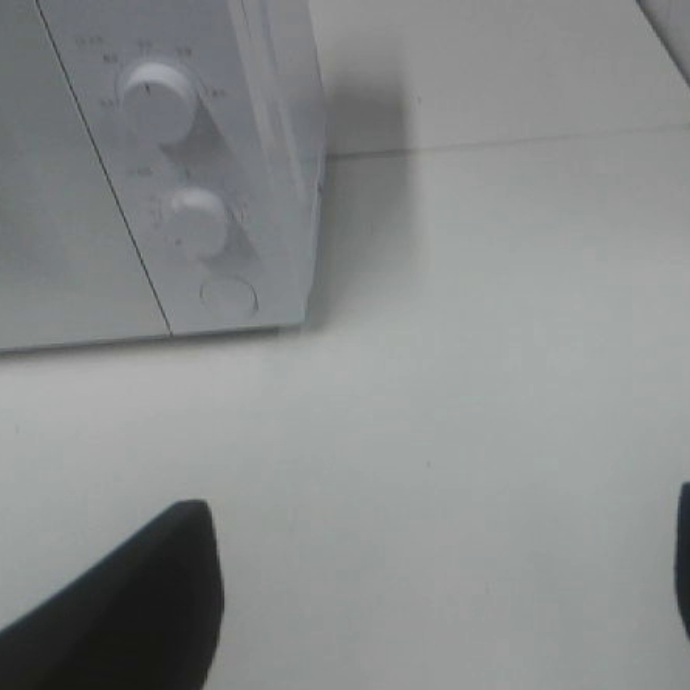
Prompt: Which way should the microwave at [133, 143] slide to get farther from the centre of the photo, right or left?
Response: left

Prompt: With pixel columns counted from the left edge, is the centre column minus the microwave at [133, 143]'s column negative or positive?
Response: positive

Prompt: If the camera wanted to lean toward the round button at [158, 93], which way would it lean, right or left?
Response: left

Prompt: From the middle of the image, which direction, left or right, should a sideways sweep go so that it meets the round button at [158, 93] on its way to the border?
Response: left

